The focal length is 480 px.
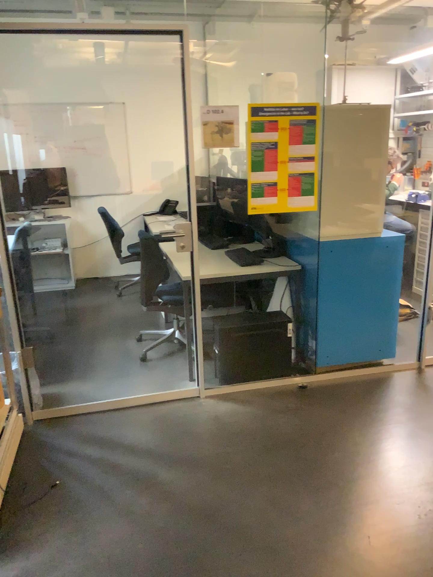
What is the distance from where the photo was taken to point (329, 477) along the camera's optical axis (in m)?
2.21

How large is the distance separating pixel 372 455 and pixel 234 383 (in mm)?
1000

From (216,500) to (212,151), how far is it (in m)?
1.77

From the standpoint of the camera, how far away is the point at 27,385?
272 cm

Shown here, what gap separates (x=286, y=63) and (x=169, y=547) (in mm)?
2399

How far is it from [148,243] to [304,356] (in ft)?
4.41

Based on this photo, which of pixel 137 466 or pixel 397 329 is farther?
pixel 397 329

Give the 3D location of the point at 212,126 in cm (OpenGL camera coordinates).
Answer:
(-2, 84, -259)

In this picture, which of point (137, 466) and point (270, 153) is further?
point (270, 153)

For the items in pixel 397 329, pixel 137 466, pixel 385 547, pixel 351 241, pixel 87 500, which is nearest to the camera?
pixel 385 547

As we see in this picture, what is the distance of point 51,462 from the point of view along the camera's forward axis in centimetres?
239

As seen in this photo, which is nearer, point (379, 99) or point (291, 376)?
point (379, 99)

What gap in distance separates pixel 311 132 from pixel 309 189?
32 cm

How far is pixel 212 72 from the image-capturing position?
8.22ft

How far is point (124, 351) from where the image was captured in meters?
3.69

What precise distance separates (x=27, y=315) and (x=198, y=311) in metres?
2.13

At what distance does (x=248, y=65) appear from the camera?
2533 mm

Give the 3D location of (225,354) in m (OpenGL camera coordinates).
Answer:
(0.06, -0.45, -3.03)

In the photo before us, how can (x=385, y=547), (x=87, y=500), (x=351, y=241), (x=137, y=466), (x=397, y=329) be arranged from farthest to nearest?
(x=397, y=329), (x=351, y=241), (x=137, y=466), (x=87, y=500), (x=385, y=547)

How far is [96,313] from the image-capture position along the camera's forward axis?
4.60m

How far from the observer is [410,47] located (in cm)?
271

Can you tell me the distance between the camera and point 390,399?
2.87 metres

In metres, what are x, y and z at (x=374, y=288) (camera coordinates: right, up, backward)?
(1.04, -0.04, -3.12)
